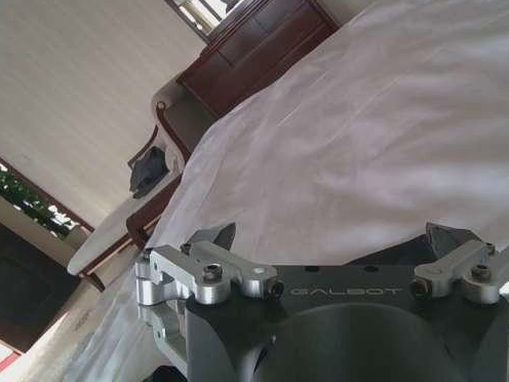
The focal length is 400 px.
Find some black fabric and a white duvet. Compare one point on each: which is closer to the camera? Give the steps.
Black fabric: at (149, 170), depth ≈ 319.3 cm
White duvet: at (477, 102), depth ≈ 43.2 cm
Depths: 43.2 < 319.3
Answer: white duvet
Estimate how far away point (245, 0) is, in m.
3.129
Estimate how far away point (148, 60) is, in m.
3.392
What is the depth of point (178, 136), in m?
2.882
